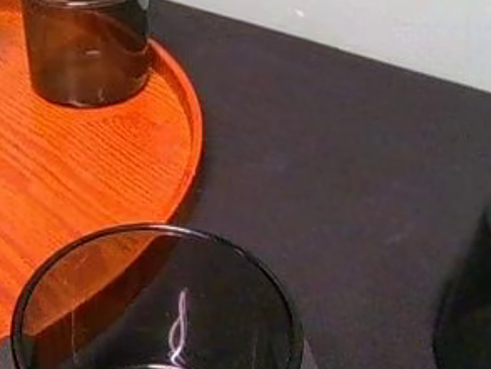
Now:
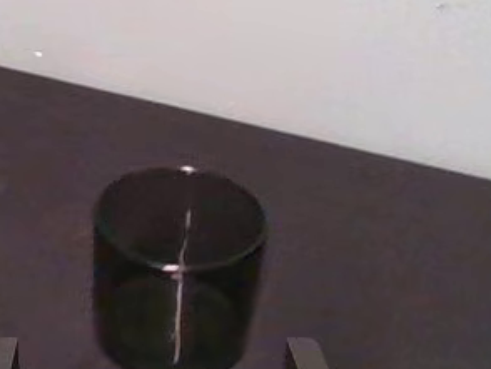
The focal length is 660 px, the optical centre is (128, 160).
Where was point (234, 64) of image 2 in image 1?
out of view
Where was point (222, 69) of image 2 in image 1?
out of view
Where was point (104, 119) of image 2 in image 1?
[385, 94]
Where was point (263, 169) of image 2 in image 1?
out of view
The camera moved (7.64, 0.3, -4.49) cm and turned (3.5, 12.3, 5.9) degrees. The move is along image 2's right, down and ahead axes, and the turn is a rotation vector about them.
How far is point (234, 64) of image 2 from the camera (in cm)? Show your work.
Same point in image 1: out of view, so can't triangulate
Depth ≈ 43.4 cm
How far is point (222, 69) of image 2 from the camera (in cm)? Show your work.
Same point in image 1: out of view, so can't triangulate
Depth ≈ 43.9 cm
